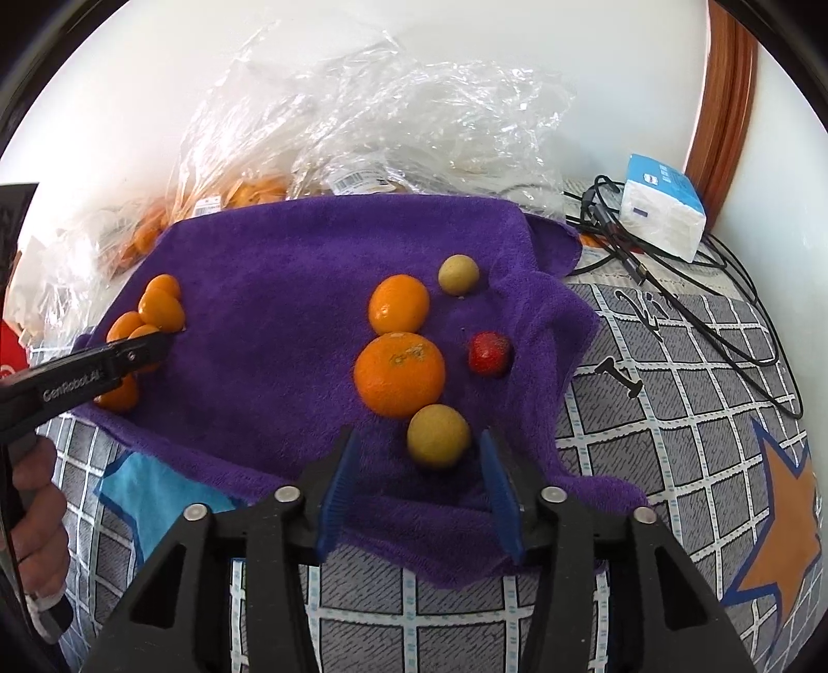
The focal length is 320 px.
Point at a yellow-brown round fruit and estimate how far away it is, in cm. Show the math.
Location: (438, 430)
Edges: (417, 463), (456, 411)
Size in pixels = sqrt((456 - 417)**2 + (463 - 411)**2) = 65 px
Actual size ~ 2.7 cm
Depth = focal length * actual size / size in pixels = 320 * 2.7 / 65 = 13.3 cm
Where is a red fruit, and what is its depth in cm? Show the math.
Location: (490, 349)
Edges: (489, 331), (489, 376)
Size in pixels = 376 - 331 = 45 px
Actual size ~ 2.2 cm
Depth = focal length * actual size / size in pixels = 320 * 2.2 / 45 = 15.6 cm
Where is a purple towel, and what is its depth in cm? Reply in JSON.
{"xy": [254, 393], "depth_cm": 16.2}
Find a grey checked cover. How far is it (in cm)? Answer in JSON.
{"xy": [679, 433], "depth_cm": 13.3}
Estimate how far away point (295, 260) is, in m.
0.228
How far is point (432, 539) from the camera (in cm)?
9.4
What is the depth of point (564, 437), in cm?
14.2
